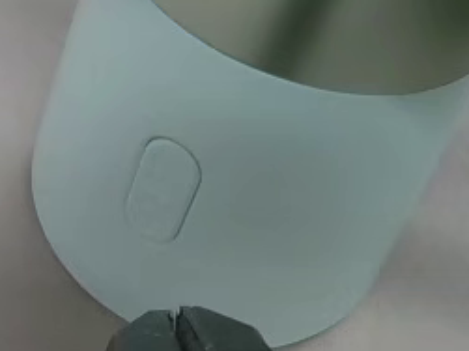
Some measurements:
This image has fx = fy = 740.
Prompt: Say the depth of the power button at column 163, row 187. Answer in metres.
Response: 0.120

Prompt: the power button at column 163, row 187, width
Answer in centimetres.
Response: 1.0

